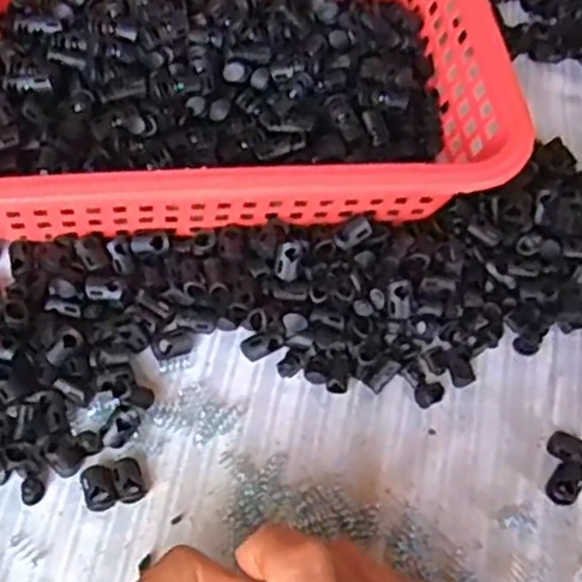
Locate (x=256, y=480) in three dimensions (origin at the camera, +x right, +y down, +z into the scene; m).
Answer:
(-0.017, 0.090, 0.365)

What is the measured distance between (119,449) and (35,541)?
5.7cm

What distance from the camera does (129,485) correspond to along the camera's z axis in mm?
350

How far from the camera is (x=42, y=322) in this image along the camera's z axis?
0.379 meters

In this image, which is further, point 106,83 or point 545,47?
point 545,47

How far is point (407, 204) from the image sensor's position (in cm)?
41.7

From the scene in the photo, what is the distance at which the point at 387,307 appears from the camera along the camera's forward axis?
1.328 feet

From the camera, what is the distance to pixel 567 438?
39.3 cm

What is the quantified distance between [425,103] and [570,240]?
0.107 metres

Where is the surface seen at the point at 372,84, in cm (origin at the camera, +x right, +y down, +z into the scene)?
(4.3, -11.0, 43.1)

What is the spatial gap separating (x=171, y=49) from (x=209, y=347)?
6.40 inches

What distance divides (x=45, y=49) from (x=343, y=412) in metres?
0.250

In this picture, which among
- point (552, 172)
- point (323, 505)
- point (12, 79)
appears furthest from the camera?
point (552, 172)

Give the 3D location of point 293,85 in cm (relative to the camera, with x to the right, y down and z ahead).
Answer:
(0.0, -11.0, 43.0)

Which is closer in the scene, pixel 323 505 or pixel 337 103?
pixel 323 505

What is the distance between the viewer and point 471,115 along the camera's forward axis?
0.428 metres

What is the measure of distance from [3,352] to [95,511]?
87mm

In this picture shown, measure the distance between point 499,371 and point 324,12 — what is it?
22.4cm

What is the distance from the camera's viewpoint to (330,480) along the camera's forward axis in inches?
14.62

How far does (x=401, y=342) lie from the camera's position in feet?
1.342

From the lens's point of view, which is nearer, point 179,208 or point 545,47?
point 179,208

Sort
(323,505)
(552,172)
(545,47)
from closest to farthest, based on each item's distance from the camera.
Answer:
(323,505)
(552,172)
(545,47)

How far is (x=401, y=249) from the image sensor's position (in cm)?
41.8
